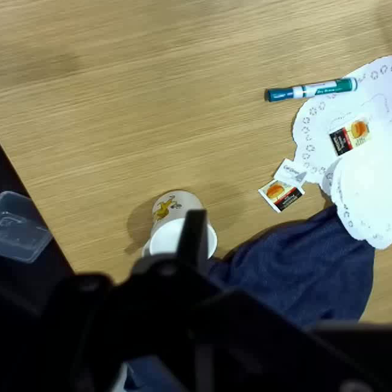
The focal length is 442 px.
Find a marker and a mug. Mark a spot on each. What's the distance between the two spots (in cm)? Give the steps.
Marker: pixel (312, 89), depth: about 61.6 cm
Mug: pixel (173, 207), depth: about 61.3 cm
Gap in the image plane: about 25.3 cm
Depth gap = 61.6 - 61.3 = 0.3 cm
Straight-line distance = sqrt(gap in the image plane^2 + depth gap^2) = sqrt(25.3^2 + 0.3^2) = 25.3 cm
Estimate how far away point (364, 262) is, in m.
0.798
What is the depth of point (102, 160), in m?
0.616
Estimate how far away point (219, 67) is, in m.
0.588
